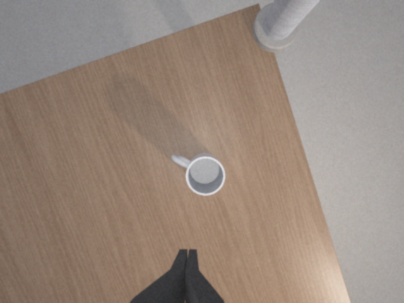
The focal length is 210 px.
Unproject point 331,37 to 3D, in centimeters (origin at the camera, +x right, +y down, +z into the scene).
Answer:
(79.8, -70.1, 130.1)

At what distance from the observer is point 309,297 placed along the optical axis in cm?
47.7

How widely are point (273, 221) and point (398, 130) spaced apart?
142.8 centimetres

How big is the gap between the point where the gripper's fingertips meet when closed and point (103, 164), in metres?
0.395

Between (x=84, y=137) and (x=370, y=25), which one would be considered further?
(x=370, y=25)

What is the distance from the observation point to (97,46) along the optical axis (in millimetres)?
1292

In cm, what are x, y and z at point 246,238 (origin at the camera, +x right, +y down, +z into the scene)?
(9.8, 19.3, 46.6)

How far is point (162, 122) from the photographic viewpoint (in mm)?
447

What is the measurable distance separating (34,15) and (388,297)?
9.503 feet

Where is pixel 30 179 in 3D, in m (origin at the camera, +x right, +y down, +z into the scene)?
(-0.367, 0.060, 0.453)

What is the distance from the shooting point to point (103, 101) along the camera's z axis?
1.454ft

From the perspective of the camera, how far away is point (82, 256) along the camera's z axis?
0.466 metres

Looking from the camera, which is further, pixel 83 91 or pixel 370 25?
pixel 370 25

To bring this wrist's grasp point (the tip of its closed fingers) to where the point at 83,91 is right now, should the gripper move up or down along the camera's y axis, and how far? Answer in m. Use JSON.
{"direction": "up", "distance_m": 0.189}

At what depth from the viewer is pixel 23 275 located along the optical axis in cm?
46.7

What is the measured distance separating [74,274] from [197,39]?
1.881 ft

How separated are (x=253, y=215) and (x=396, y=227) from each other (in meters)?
1.529

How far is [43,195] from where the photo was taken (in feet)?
1.495

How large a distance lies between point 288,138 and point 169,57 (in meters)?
0.303

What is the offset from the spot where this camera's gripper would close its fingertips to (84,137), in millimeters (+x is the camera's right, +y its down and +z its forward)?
(-240, -93, 333)

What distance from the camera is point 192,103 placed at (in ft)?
1.461

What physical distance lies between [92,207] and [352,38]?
5.437 feet

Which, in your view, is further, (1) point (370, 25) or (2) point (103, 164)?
(1) point (370, 25)

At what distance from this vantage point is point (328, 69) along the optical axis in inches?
51.73

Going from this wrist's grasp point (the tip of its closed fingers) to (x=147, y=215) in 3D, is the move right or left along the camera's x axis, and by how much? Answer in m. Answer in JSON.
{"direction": "left", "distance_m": 0.111}
